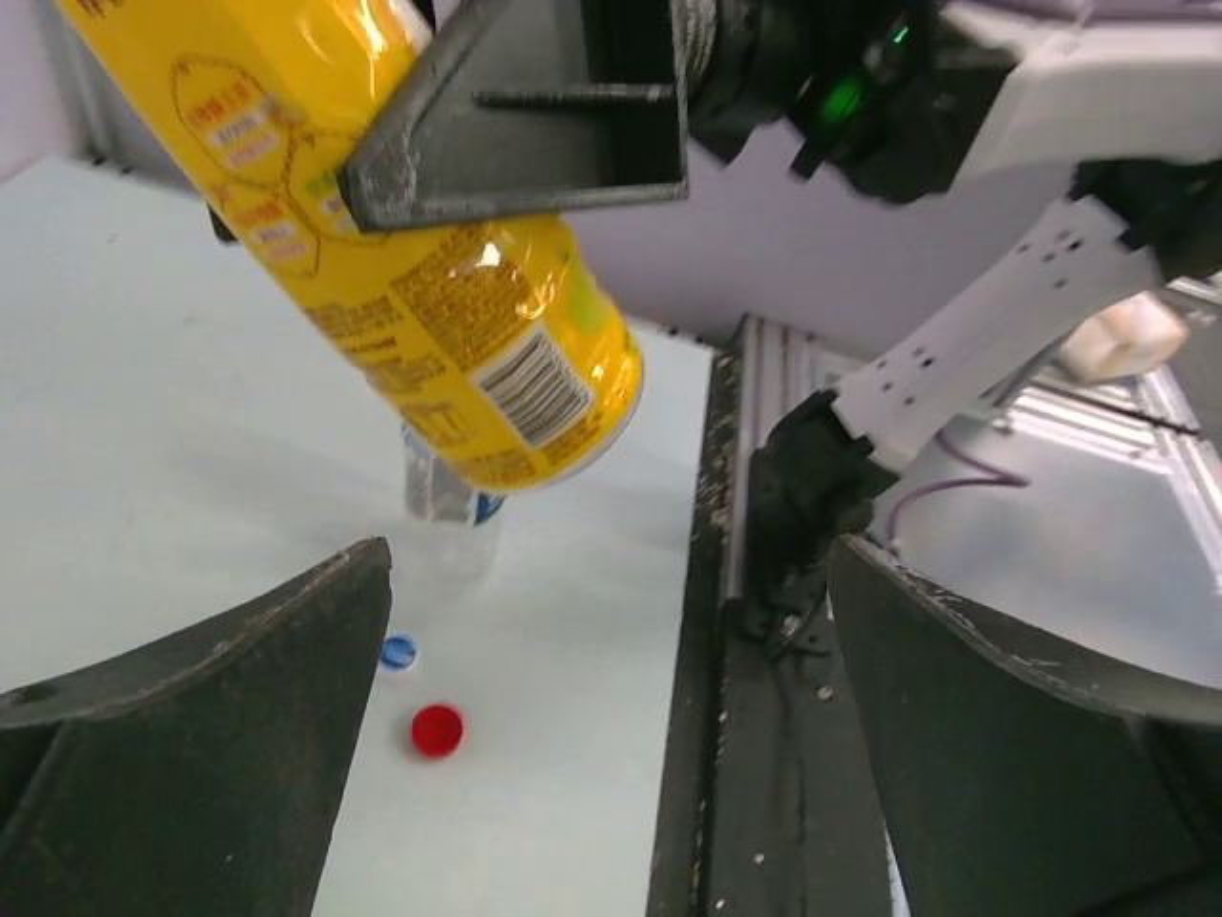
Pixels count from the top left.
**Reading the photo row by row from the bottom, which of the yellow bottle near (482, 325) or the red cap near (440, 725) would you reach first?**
the red cap

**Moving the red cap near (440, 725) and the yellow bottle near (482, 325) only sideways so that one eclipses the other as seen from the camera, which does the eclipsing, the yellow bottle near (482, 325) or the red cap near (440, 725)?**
the yellow bottle

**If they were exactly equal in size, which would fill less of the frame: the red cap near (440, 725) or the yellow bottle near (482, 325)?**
the red cap

